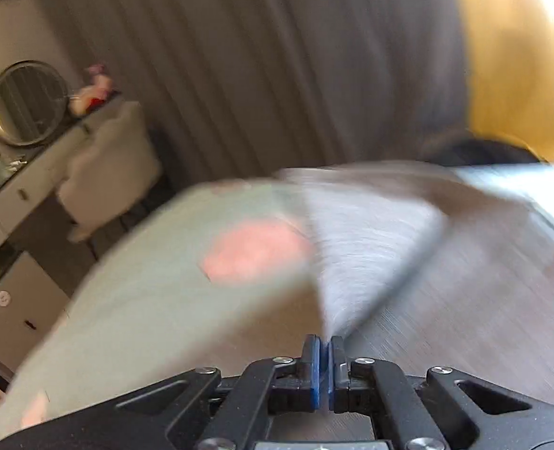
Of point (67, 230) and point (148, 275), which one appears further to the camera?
point (67, 230)

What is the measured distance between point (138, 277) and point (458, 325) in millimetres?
369

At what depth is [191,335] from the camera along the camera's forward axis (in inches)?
11.51

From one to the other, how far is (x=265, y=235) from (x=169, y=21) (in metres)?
1.072

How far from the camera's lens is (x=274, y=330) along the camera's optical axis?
0.836 ft

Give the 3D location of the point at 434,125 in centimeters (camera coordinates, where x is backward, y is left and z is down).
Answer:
(-89.4, -42.6, -28.3)

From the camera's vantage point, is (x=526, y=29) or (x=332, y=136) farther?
(x=332, y=136)

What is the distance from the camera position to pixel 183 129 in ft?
4.540

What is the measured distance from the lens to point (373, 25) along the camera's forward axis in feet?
2.589

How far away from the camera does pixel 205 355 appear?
10.45 inches

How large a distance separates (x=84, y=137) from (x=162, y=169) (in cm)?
36.9

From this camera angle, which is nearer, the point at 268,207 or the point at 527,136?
the point at 268,207

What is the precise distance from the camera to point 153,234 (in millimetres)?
509

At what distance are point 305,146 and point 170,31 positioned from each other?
2.125 feet

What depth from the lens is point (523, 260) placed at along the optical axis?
0.198 metres

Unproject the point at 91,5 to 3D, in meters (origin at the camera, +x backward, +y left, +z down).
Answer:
(-1.131, 0.802, -0.923)

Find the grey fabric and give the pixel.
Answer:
(364, 243)

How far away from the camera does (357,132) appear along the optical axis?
0.995 m
